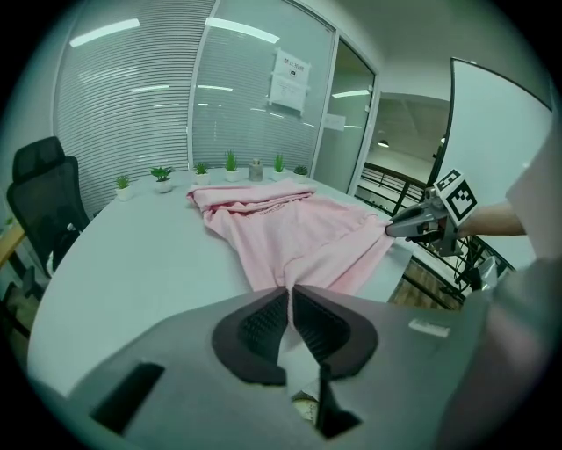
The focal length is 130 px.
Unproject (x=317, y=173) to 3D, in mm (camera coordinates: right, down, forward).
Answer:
(406, -619, 1608)

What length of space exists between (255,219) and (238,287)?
0.450ft

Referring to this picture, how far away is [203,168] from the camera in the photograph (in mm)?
451

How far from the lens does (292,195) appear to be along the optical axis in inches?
14.65

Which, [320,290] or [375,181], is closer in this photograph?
[320,290]

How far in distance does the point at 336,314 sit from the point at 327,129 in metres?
1.78

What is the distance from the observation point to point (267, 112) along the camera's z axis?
2.726 ft

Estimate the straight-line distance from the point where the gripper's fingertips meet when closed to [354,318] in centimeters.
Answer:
6.1

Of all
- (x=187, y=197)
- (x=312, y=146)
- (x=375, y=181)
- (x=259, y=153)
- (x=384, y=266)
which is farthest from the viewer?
(x=375, y=181)

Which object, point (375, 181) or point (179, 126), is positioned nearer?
point (179, 126)

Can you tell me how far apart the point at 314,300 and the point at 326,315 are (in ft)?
0.05

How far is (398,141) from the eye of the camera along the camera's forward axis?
336.3cm

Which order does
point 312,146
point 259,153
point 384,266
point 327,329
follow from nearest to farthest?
point 327,329 < point 384,266 < point 259,153 < point 312,146

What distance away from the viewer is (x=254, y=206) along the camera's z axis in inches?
11.33

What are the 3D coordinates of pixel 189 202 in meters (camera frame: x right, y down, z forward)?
(-0.283, -0.058, 0.338)

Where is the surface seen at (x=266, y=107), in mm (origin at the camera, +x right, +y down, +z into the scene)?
(-142, -856, 804)

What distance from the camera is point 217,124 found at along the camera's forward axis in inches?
27.81

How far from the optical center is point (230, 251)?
205mm

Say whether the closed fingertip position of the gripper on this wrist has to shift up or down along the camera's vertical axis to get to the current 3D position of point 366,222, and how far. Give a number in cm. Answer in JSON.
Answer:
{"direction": "up", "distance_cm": 5.2}

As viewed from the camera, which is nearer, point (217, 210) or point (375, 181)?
point (217, 210)

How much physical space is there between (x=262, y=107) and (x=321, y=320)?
3.842ft

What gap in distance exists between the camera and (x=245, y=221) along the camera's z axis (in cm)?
24.2

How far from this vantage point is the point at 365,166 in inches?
75.11

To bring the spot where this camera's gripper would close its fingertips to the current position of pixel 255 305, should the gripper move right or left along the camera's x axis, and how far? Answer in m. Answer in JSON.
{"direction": "left", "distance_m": 0.027}

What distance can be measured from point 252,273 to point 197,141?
38.03 inches

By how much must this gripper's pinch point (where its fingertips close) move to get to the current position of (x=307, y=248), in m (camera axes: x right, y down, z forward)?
(0.026, -0.013, 0.090)

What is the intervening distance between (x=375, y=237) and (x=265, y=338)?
251 millimetres
